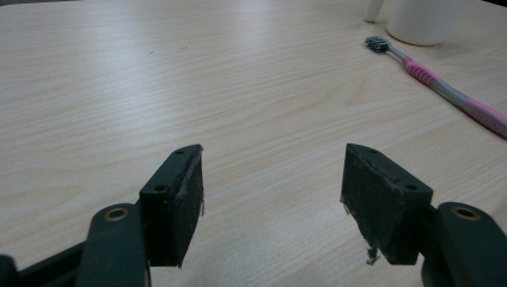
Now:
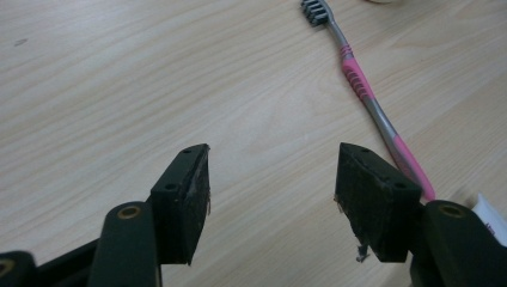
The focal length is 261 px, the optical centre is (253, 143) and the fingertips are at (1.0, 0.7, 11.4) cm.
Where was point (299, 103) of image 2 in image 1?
[380, 84]
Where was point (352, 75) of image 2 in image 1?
[417, 69]
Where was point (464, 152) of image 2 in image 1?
out of view
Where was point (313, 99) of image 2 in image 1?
[390, 84]
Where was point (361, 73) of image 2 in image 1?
[425, 68]
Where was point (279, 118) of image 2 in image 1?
[365, 90]
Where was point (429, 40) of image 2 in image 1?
[471, 63]
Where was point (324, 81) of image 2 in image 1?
[394, 76]
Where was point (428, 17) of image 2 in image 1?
[464, 54]
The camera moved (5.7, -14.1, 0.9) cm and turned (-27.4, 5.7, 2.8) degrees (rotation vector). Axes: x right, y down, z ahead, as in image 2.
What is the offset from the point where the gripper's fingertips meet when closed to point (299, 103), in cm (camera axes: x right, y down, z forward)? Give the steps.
Match in image 1: (380, 84)
Lens distortion: small
Without the rotation = (380, 84) rotated by (27.4, -5.7, -2.8) degrees = (371, -77)
Disparity in y = -77 - 103 = -180 px
Pixels from centre = -77 - 143 = -220 px
Depth = (focal length * move down - pixels from centre * move ahead) / disparity = (261 * (-14.1) - (-220) * 0.9) / (-180) = (-3680.1 - (-198)) / (-180) = -3482.1 / (-180) = 19.3 cm
Right of the camera = (x - centre x) * depth / focal length = (299 - 253) * 19.3 / 261 = 3.4 cm
Down from the camera = (y - centre y) * depth / focal length = (103 - 143) * 19.3 / 261 = -3.0 cm
From the fingertips = (right, down, depth) - fingertips = (3.4, -3.0, 19.3) - (1.0, 0.7, 11.4) = (2.4, -3.7, 7.9) cm
If I closed now, would that point be between the fingertips? no
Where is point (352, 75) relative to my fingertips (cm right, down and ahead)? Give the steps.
Match in image 1: (417, 69)
Lens distortion: small
Without the rotation = (417, 69) rotated by (27.4, -5.7, -2.8) degrees = (419, -101)
Disparity in y = -101 - 75 = -176 px
Pixels from centre = -101 - 143 = -244 px
Depth = (focal length * move down - pixels from centre * move ahead) / disparity = (261 * (-14.1) - (-244) * 0.9) / (-176) = (-3680.1 - (-219.6)) / (-176) = -3460.5 / (-176) = 19.7 cm
Right of the camera = (x - centre x) * depth / focal length = (352 - 253) * 19.7 / 261 = 7.5 cm
Down from the camera = (y - centre y) * depth / focal length = (75 - 143) * 19.7 / 261 = -5.1 cm
From the fingertips = (right, down, depth) - fingertips = (7.5, -5.1, 19.7) - (1.0, 0.7, 11.4) = (6.5, -5.8, 8.3) cm
If I closed now, would that point be between the fingertips? no
